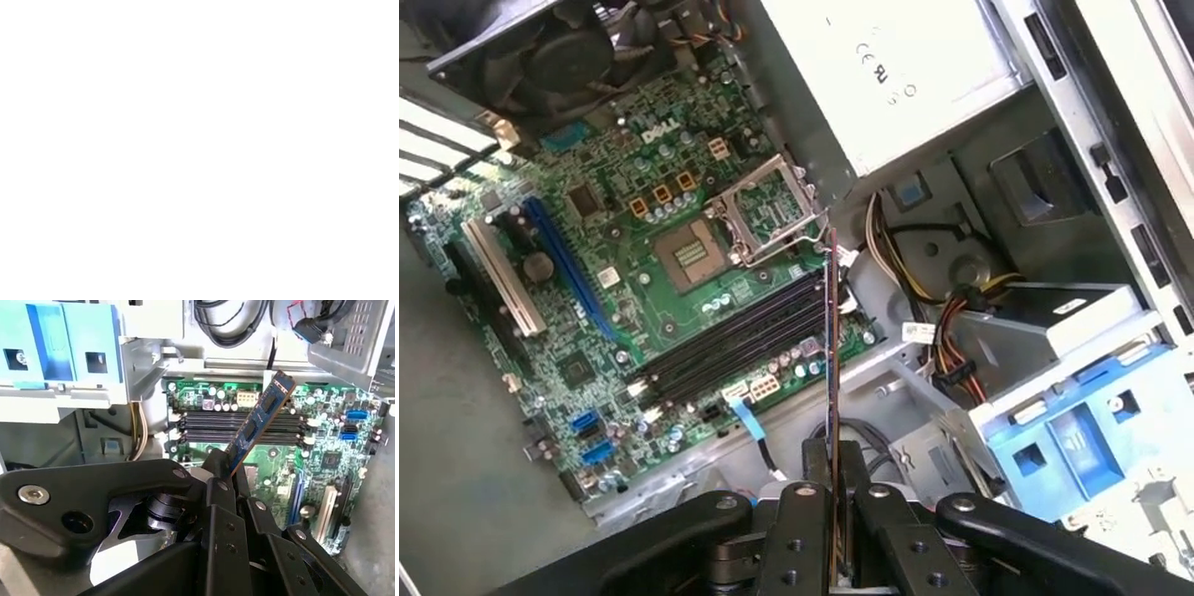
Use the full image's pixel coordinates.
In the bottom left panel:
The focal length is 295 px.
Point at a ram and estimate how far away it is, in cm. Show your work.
Pixel: (260, 411)
Opposite edges: (229, 466), (287, 376)
Span in the image = √((287 − 229)² + (466 − 376)²) = 107 px
Real span ≈ 5.0 cm
Depth = focal length × real span ÷ span in the image = 295 × 5.0 ÷ 107 = 13.8 cm
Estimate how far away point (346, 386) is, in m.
0.317
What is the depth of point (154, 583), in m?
0.068
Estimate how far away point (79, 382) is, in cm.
16.3
